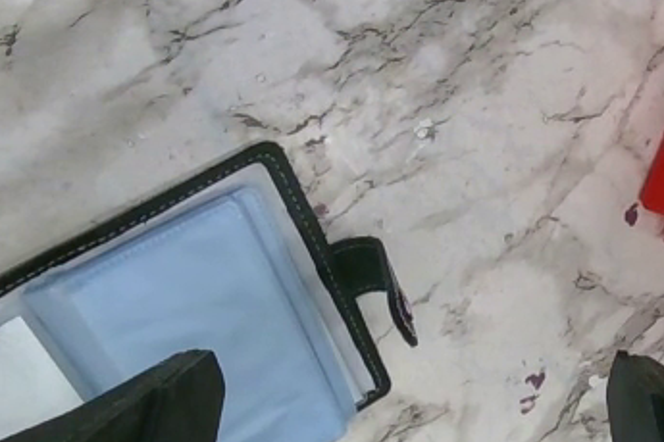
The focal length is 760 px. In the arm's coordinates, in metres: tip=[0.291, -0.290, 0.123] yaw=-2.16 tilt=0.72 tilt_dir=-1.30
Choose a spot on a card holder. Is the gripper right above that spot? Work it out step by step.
Card holder: at (224, 266)
Going straight down, the gripper lands at: (265, 245)
Offset right in the picture: about -0.012 m
Offset up in the picture: about -0.005 m
Picture right, in the arm's axes = (cos(yaw), sin(yaw)) = (cos(-2.16), sin(-2.16)) = (-0.556, -0.831)
Picture up, in the arm's axes = (-sin(yaw), cos(yaw)) = (0.831, -0.556)
Move = offset right * picture right + offset up * picture up = -0.012 * (-0.556, -0.831) + (-0.005) * (0.831, -0.556) = (0.003, 0.013) m
Goal = tip + move = (0.291, -0.290) + (0.003, 0.013) = (0.294, -0.277) m
Distance to move = sqrt(0.003^2 + 0.013^2) = 0.013 m
Lined up (within 0.02 m)? 0.013 < 0.02, so yes
